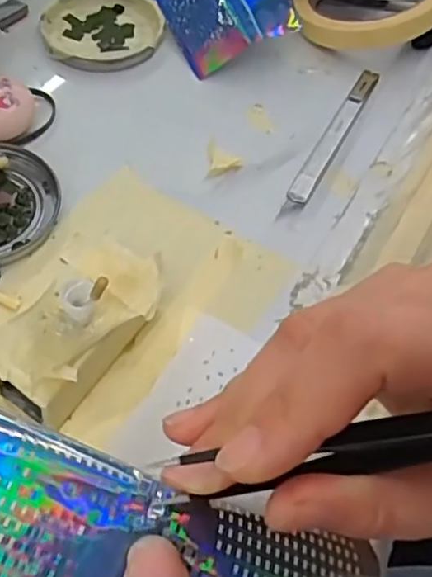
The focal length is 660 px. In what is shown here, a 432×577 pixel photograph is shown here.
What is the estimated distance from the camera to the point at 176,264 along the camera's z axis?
329 millimetres

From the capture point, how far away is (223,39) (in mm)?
410

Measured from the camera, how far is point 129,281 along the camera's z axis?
11.03 inches

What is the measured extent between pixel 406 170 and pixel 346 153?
0.111ft

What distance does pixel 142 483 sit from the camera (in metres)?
0.177

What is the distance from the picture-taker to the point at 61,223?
0.332 metres

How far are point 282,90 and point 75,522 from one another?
0.311m

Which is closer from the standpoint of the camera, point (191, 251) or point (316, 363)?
point (316, 363)

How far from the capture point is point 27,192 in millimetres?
340

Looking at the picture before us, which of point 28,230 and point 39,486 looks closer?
point 39,486

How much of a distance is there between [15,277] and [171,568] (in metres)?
0.182

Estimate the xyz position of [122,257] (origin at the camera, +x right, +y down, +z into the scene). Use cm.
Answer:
(-4.1, -1.4, 28.8)

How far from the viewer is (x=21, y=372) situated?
0.810ft

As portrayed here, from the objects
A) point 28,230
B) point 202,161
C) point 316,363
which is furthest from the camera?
point 202,161

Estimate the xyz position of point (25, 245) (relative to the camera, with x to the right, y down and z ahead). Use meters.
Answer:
(-0.095, -0.021, 0.320)

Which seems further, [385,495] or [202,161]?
[202,161]

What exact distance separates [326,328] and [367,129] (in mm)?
272

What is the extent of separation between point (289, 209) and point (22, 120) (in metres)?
0.154

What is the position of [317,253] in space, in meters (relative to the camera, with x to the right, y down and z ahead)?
(0.051, -0.019, 0.345)

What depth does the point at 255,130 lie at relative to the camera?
0.390 m

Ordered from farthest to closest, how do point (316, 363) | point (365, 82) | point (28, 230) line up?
1. point (365, 82)
2. point (28, 230)
3. point (316, 363)

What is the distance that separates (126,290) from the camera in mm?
278

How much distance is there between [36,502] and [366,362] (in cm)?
8.7
